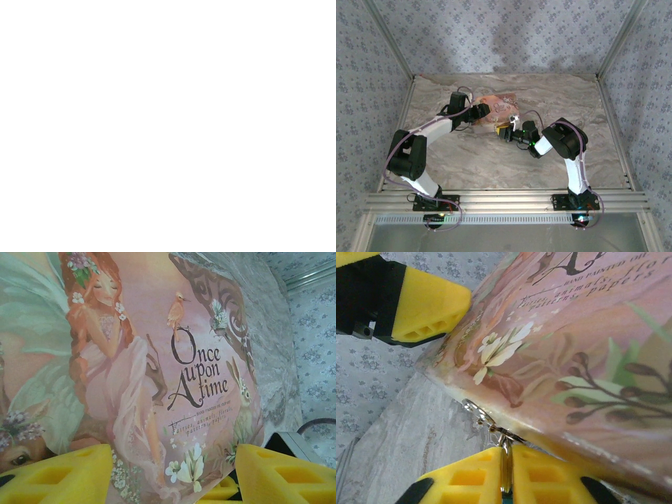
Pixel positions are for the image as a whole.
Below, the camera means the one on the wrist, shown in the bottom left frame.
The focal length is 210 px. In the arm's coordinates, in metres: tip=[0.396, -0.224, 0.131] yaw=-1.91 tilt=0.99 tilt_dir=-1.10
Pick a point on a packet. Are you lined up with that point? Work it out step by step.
Packet: pixel (157, 357)
Going straight down, the gripper lands at: (130, 447)
Gap right in the picture ≈ 0.014 m
Gap up in the picture ≈ 0.054 m
Picture right, in the arm's axes = (cos(yaw), sin(yaw)) = (cos(-1.91), sin(-1.91)) = (-0.333, -0.943)
Picture up, in the arm's axes = (-sin(yaw), cos(yaw)) = (0.943, -0.333)
Move = gap right × picture right + gap up × picture up = 0.014 × (-0.333, -0.943) + 0.054 × (0.943, -0.333) = (0.046, -0.031) m
Goal = tip + move = (0.396, -0.224) + (0.046, -0.031) = (0.442, -0.255) m
Length of the move = √(0.046² + (-0.031)²) = 0.055 m
Lined up (within 0.02 m)? 0.055 ≥ 0.02, so no
